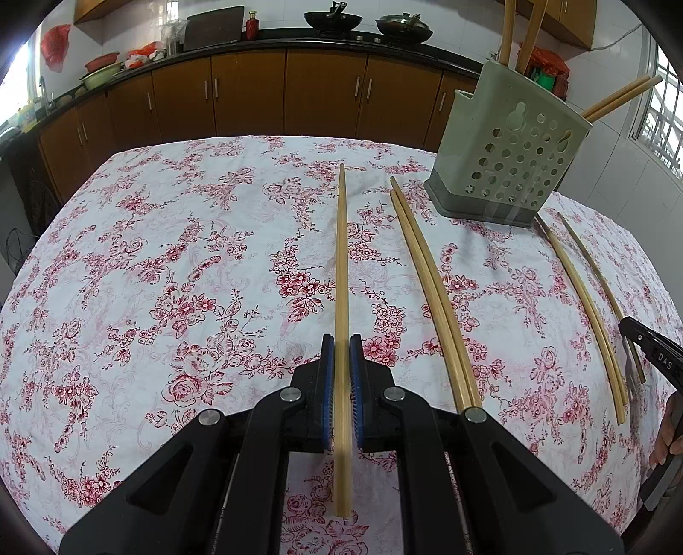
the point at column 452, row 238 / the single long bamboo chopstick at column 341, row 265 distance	0.10 m
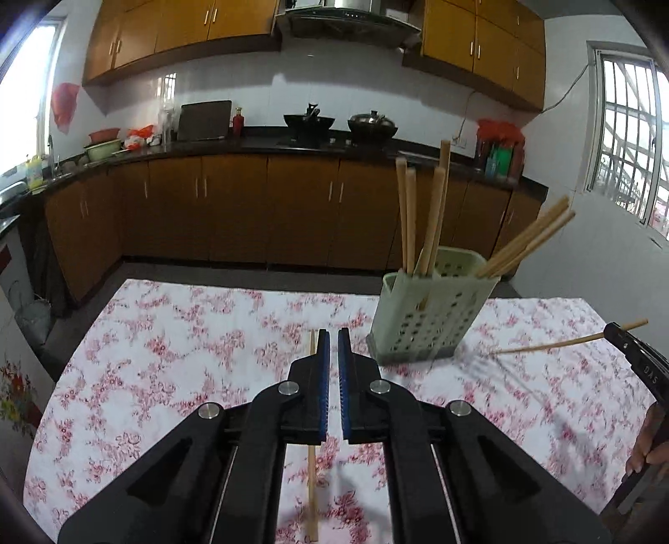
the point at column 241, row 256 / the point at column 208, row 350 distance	1.31 m
